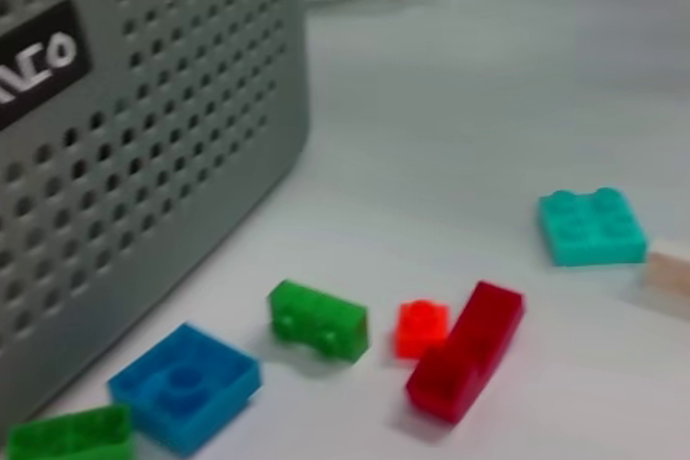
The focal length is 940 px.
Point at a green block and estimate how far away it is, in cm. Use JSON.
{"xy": [311, 316], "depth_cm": 29.0}
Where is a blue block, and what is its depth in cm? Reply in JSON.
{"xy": [191, 384], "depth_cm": 27.7}
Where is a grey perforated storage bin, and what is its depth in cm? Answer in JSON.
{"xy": [92, 98], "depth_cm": 26.2}
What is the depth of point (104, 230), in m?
0.28
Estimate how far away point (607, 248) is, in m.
0.32
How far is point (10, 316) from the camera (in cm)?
25.0
